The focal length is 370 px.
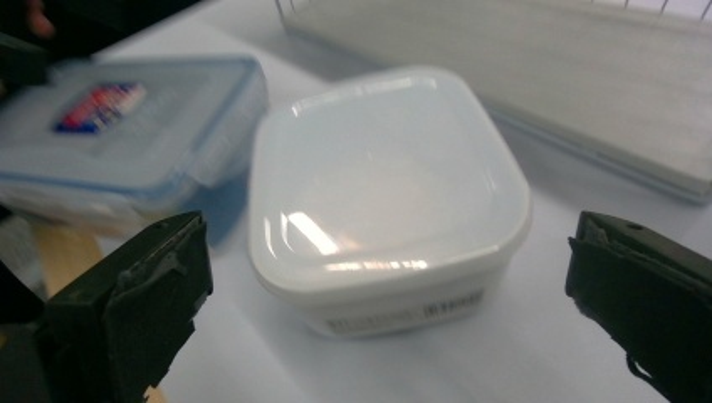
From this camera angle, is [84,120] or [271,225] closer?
[271,225]

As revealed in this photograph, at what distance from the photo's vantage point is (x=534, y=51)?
27.3 centimetres

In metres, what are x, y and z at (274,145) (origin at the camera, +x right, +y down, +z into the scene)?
(-0.040, -0.028, 0.181)

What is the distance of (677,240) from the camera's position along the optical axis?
0.588ft

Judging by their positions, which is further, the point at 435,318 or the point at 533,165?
the point at 533,165

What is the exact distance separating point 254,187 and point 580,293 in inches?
5.17

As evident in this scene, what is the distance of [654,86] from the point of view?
0.227m

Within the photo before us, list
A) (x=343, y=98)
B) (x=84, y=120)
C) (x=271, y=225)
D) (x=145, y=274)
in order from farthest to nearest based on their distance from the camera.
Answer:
(x=84, y=120)
(x=343, y=98)
(x=271, y=225)
(x=145, y=274)

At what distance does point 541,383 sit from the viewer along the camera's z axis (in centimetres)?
15.4

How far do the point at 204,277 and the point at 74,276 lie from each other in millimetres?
244

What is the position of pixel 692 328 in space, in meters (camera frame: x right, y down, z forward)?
(0.055, 0.021, 0.059)

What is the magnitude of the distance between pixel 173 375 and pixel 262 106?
15.9cm

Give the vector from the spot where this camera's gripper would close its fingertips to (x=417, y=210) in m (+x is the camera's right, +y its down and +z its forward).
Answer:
(0.015, -0.003, 0.029)

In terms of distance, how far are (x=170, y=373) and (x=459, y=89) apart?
0.207 m

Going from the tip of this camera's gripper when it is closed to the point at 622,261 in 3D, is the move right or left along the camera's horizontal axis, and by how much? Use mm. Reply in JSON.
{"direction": "right", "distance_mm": 43}

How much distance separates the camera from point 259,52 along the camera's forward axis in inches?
15.30

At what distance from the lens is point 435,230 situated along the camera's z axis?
0.135m

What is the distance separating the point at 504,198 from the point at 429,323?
2.95 inches

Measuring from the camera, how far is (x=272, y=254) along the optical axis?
0.141 meters

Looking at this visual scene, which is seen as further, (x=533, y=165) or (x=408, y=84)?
(x=533, y=165)

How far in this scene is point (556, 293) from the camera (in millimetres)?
176

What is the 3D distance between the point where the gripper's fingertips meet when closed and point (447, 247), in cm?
3.2

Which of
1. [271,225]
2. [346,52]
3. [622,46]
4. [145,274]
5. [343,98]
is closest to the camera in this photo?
[145,274]

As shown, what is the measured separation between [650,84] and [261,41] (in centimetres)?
35.6

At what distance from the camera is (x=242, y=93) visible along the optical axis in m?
0.216

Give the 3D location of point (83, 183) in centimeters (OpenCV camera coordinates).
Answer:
(-13.9, -0.9, 18.5)

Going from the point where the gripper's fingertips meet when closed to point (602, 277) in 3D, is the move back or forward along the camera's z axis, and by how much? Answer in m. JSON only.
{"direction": "back", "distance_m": 0.037}
